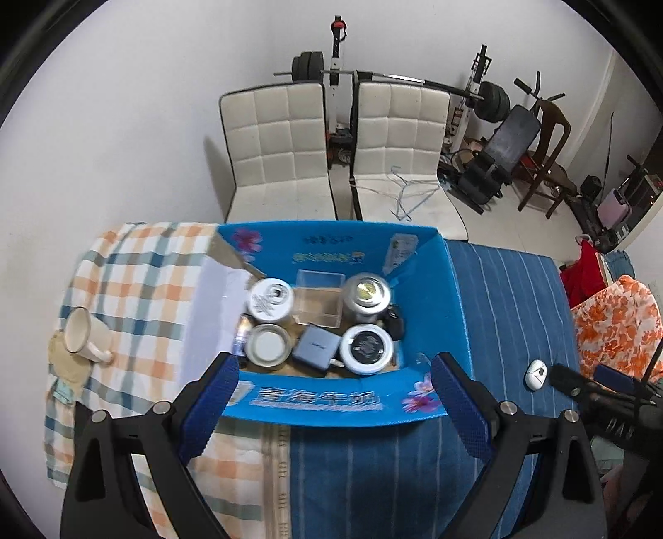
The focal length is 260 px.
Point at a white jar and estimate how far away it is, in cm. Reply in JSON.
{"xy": [270, 299], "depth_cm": 36.2}
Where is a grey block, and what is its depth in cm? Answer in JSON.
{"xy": [316, 348], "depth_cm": 34.1}
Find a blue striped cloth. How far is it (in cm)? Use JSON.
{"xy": [506, 298], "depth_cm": 41.4}
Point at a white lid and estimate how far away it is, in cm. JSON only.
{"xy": [267, 345], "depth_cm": 34.4}
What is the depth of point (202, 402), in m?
0.076
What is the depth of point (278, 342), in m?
0.347
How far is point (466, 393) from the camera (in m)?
0.078
